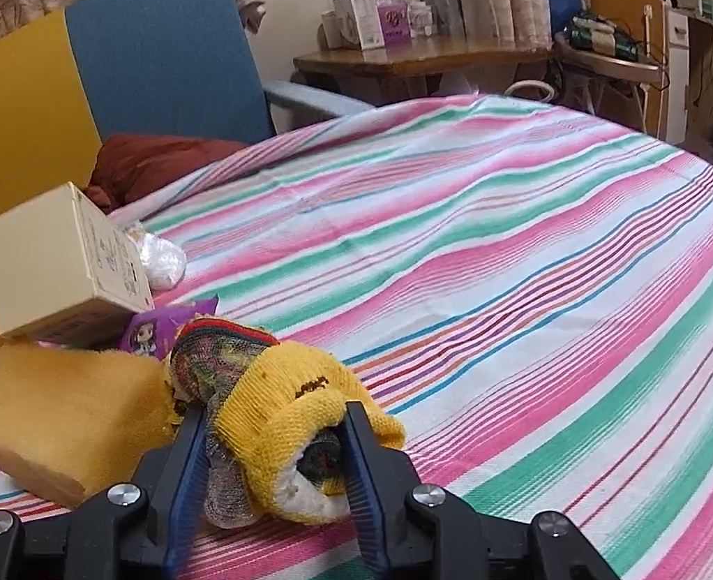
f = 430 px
Query: What's the range from the camera to the spot at pixel <213, 167>? Give it in mm.
Result: 364 millimeters
Query: Which of the spot at pixel <192, 141> and the spot at pixel <21, 435> is at the greater distance from the camera?
Result: the spot at pixel <192, 141>
Query: Estimate, in the real 3D scene, the distance from the spot at pixel <192, 141> to the spot at pixel <441, 63>. Give it in mm.
Result: 523 millimeters
Query: What's the camera depth reading for the spot at pixel <111, 113>? Give it in mm.
Result: 735 millimeters
Query: Where along the depth axis is the spot at pixel <441, 63>, counting from the camera? Give it in mm.
Result: 775 millimeters
